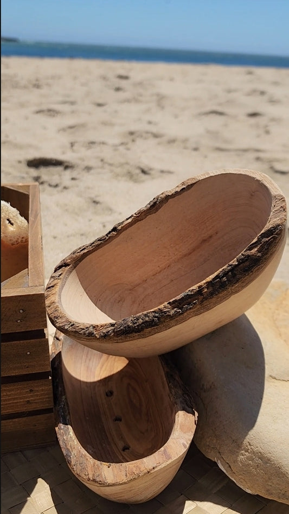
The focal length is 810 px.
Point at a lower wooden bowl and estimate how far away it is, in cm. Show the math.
Pixel: (120, 420)
Edge pixels: (56, 331), (165, 486)
Size in pixels = √((165 − 56)² + (486 − 331)²) = 189 px
Actual size ≈ 18.6 cm
Depth = focal length × actual size / size in pixels = 810 × 18.6 / 189 = 79.7 cm
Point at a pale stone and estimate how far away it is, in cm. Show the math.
Pixel: (245, 394)
Edge pixels: (246, 490), (271, 284)
Size in pixels = √((271 − 246)² + (490 − 284)²) = 208 px
Actual size ≈ 20.3 cm
Depth = focal length × actual size / size in pixels = 810 × 20.3 / 208 = 79.1 cm
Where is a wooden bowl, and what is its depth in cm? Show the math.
Pixel: (173, 266)
Edge pixels: (60, 330), (285, 203)
Size in pixels = √((285 − 60)² + (330 − 203)²) = 258 px
Actual size ≈ 27.3 cm
Depth = focal length × actual size / size in pixels = 810 × 27.3 / 258 = 85.7 cm
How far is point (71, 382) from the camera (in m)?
0.85
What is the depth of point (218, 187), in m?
0.86
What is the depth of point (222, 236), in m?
0.89
